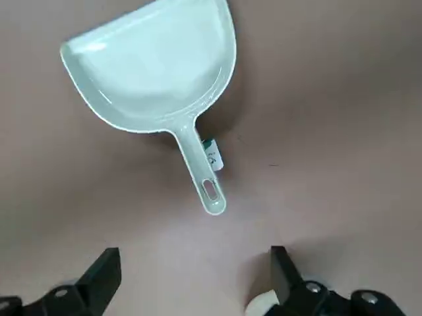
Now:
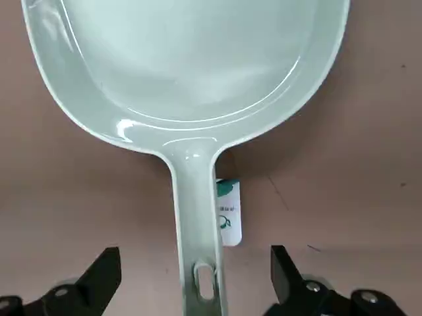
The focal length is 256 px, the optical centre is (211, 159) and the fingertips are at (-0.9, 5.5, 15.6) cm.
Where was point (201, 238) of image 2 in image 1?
[202, 170]
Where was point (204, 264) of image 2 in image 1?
[206, 179]
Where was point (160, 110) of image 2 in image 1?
[158, 111]
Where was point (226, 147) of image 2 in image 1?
[198, 115]
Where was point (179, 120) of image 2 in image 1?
[170, 113]
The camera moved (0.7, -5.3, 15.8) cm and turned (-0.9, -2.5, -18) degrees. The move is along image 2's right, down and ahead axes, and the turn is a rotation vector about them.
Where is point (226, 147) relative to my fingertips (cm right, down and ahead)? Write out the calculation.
Same point in image 1: (198, 115)
Lens distortion: small
Corrected for the turn = (198, 115) rotated by (0.9, 2.5, 18) degrees = (224, 111)
Shift in y = 111 − 147 = -36 px
Pixels from centre = 111 − 159 = -48 px
Depth = (focal length × move down − pixels from centre × move ahead) / shift = (256 × (-5.3) − (-48) × 15.8) / (-36) = (-1356.8 − (-758.4)) / (-36) = -598.4 / (-36) = 16.6 cm
Right of the camera = (x − centre x) × depth / focal length = (226 − 211) × 16.6 / 256 = 1.0 cm
Down from the camera = (y − centre y) × depth / focal length = (147 − 159) × 16.6 / 256 = -0.8 cm
Offset = (right, down, depth) − fingertips = (1.0, -0.8, 16.6) − (-0.9, 5.5, 15.6) = (1.9, -6.3, 1.0) cm
Between the fingers? no
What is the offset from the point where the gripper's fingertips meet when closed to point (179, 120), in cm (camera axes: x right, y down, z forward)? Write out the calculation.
Same point in image 1: (170, 113)
Lens distortion: small
Corrected for the turn = (170, 113) rotated by (0.9, 2.5, 18) degrees = (198, 100)
Shift in y = 100 − 120 = -20 px
Pixels from centre = 100 − 159 = -59 px
Depth = (focal length × move down − pixels from centre × move ahead) / shift = (256 × (-5.3) − (-59) × 15.8) / (-20) = (-1356.8 − (-932.2)) / (-20) = -424.6 / (-20) = 21.2 cm
Right of the camera = (x − centre x) × depth / focal length = (179 − 211) × 21.2 / 256 = -2.6 cm
Down from the camera = (y − centre y) × depth / focal length = (120 − 159) × 21.2 / 256 = -3.2 cm
Offset = (right, down, depth) − fingertips = (-2.6, -3.2, 21.2) − (-0.9, 5.5, 15.6) = (-1.7, -8.7, 5.6) cm
Between the fingers? no
